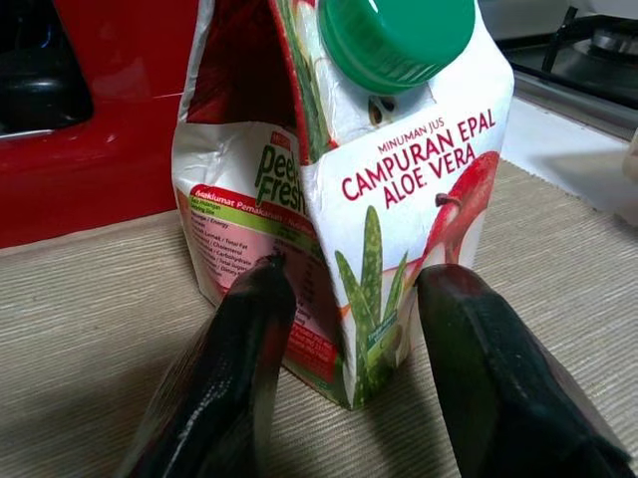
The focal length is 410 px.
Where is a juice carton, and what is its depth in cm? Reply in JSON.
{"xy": [338, 208], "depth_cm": 8.5}
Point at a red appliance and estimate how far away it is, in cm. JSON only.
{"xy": [91, 129], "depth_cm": 16.2}
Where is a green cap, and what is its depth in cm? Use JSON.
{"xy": [395, 40], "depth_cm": 7.2}
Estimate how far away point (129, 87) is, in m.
0.151
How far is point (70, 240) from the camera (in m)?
0.167
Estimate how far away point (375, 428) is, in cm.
10.4
